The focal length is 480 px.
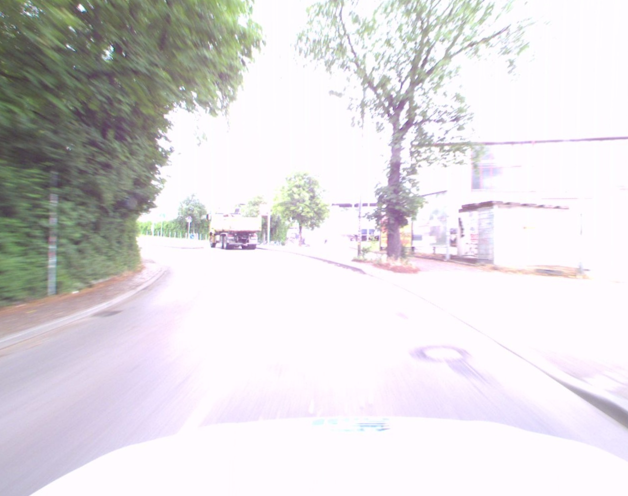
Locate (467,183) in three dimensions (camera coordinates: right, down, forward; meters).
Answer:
(13.19, -5.43, 40.12)

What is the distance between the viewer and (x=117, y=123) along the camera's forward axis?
633 inches

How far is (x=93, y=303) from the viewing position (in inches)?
441

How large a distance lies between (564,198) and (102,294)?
35.9 metres

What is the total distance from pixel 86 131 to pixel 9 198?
4.23 meters

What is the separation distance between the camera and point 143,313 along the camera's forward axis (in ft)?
33.7

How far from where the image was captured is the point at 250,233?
38586mm

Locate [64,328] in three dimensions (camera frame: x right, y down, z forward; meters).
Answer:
(-4.37, 1.38, 8.96)

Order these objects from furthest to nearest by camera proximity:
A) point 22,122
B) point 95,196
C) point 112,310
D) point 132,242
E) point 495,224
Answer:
point 132,242
point 495,224
point 95,196
point 112,310
point 22,122

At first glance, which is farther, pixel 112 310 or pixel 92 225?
pixel 92 225

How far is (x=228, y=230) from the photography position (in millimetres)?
38522

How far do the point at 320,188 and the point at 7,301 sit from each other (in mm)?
47755

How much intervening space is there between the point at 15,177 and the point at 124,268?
23.3 ft

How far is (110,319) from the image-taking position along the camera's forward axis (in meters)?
9.78

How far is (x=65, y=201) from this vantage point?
1247 cm

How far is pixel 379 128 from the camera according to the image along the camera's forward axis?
1786cm

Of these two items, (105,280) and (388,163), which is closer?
(105,280)

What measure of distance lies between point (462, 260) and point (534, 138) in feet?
73.4

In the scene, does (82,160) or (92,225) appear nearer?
(82,160)

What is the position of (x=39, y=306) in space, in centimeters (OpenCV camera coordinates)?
(-566, 119, 1058)

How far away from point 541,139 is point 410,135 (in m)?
24.3

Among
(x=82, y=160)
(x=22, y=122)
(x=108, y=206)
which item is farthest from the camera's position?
(x=108, y=206)

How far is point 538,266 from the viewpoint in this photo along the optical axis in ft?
62.1
